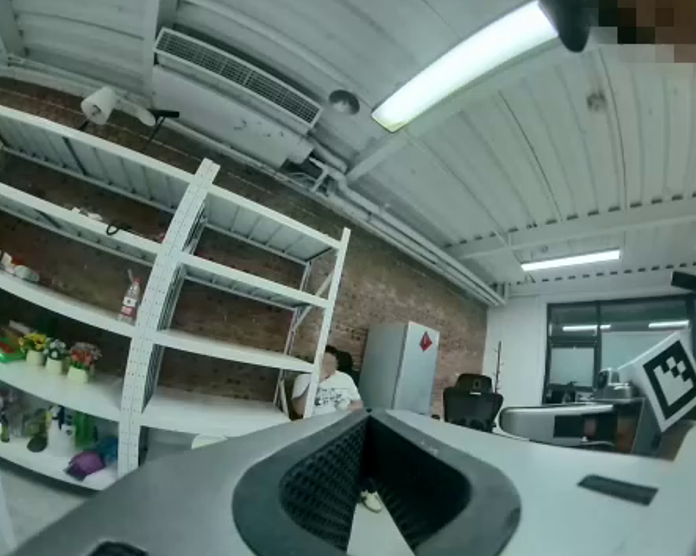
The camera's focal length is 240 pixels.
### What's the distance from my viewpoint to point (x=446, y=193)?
7.7 feet

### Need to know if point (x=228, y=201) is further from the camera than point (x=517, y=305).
no

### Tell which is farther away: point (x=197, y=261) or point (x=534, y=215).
point (x=534, y=215)

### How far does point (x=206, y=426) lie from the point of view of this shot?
3.3 feet

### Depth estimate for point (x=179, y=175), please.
3.7 feet

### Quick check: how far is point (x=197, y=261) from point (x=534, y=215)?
10.1 feet

